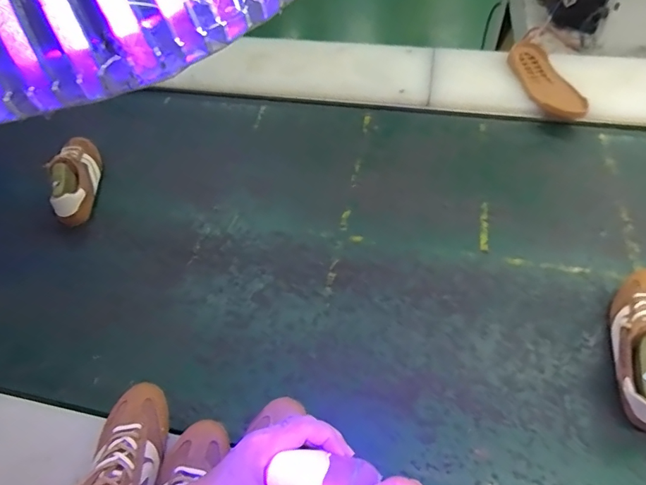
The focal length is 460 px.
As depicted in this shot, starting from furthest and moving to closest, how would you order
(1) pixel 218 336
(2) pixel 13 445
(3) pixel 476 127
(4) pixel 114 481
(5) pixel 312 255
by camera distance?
(3) pixel 476 127, (5) pixel 312 255, (1) pixel 218 336, (2) pixel 13 445, (4) pixel 114 481

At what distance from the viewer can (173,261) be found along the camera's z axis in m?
0.901

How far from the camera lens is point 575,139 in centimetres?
107.8

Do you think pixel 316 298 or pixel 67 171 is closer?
pixel 316 298

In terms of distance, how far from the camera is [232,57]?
45.91 inches

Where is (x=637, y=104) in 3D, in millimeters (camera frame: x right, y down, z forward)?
(764, -337, 1159)

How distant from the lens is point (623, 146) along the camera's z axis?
1061 millimetres

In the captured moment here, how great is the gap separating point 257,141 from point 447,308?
649 mm

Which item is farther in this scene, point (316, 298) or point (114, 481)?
point (316, 298)

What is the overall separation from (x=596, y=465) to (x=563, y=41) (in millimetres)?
1172

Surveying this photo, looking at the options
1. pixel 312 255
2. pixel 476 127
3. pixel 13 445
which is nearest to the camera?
pixel 13 445

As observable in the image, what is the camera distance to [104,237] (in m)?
0.970

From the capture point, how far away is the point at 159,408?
24.45 inches

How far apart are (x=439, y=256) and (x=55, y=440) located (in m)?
0.688

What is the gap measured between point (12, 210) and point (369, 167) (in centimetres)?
82.3

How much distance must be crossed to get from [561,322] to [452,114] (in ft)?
1.872

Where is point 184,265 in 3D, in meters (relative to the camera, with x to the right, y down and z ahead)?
(-0.270, 0.045, 0.889)

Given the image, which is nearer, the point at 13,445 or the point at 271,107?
the point at 13,445

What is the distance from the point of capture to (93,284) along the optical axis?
34.76 inches

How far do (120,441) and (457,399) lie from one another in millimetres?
474

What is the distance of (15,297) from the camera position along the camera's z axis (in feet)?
2.884

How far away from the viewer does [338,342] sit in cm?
77.4

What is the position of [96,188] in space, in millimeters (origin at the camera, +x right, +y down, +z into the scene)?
(-512, -121, 1024)
